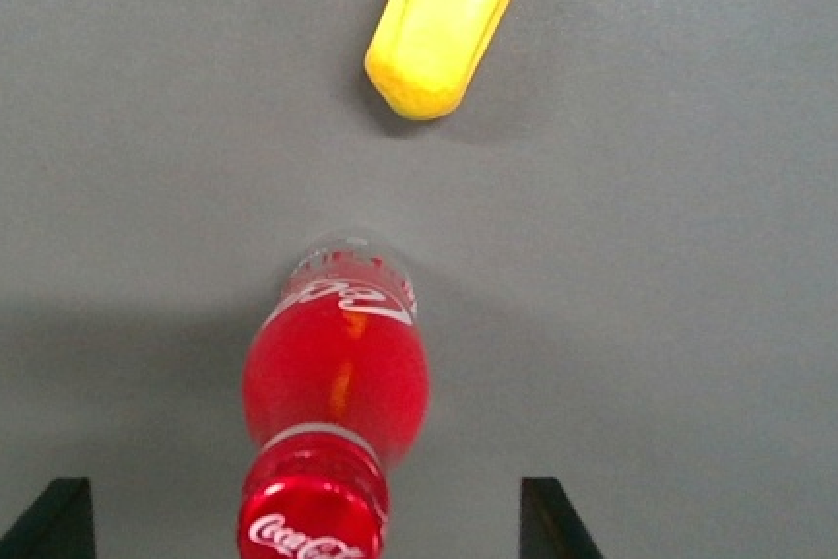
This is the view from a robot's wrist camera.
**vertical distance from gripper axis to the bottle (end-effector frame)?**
That's 1.7 cm up, gripper frame.

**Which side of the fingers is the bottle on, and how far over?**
It comes to 0.7 cm right.

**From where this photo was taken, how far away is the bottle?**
Approximately 16.9 cm.

